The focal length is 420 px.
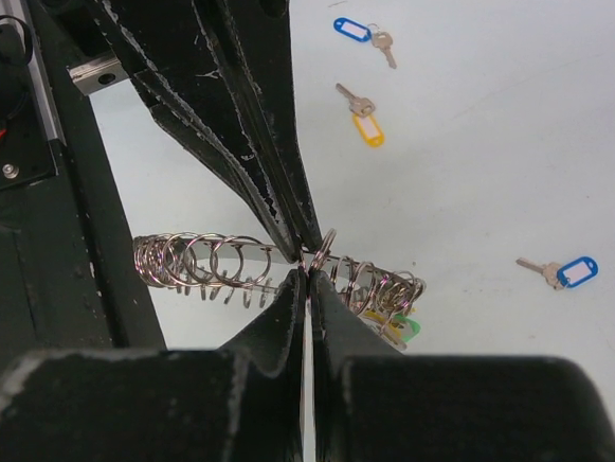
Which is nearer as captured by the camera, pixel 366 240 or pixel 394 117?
pixel 366 240

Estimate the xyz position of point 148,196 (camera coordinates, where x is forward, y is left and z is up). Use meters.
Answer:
(0.420, 0.161, 0.035)

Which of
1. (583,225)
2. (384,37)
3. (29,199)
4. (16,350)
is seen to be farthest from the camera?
(384,37)

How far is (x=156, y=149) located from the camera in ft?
1.428

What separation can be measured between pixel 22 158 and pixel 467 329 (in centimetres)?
47.0

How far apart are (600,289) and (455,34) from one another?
0.338 metres

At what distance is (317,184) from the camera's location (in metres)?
0.433

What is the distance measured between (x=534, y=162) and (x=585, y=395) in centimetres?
49.1

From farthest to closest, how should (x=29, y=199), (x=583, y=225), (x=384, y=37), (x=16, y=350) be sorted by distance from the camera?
(x=384, y=37) → (x=583, y=225) → (x=29, y=199) → (x=16, y=350)

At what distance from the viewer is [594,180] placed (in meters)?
0.454

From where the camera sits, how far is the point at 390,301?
0.172 meters

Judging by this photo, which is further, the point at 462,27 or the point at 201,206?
the point at 462,27

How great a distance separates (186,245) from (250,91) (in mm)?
73

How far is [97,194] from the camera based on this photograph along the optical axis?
0.424 metres

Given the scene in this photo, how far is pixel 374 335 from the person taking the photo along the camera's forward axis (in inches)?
3.43

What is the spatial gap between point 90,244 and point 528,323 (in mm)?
434

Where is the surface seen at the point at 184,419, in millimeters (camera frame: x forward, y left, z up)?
(31, 9, -14)

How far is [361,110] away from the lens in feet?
1.521

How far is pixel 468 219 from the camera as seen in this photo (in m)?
0.430

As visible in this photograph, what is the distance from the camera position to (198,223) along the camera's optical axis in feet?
1.356

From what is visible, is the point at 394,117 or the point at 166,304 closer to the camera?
the point at 166,304

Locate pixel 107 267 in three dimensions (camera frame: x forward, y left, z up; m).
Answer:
(0.400, 0.193, -0.035)

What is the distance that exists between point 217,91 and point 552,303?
16.41 inches
